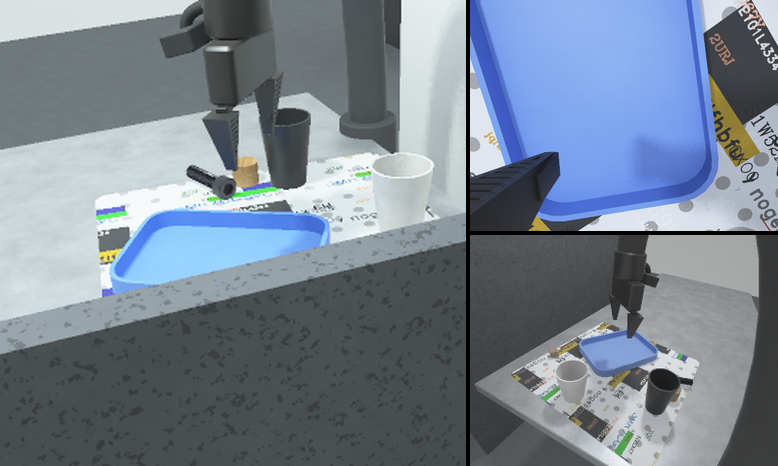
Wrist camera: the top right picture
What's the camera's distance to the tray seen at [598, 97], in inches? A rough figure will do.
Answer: It's roughly 10 in from the lens.
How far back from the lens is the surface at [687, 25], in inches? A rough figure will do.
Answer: The depth is 9 in.
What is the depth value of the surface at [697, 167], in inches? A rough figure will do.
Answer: The depth is 10 in.
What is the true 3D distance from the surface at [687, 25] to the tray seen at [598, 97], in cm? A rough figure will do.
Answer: Somewhere around 9 cm.
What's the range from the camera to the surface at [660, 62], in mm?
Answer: Estimated at 232 mm.
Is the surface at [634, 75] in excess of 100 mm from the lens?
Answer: Yes
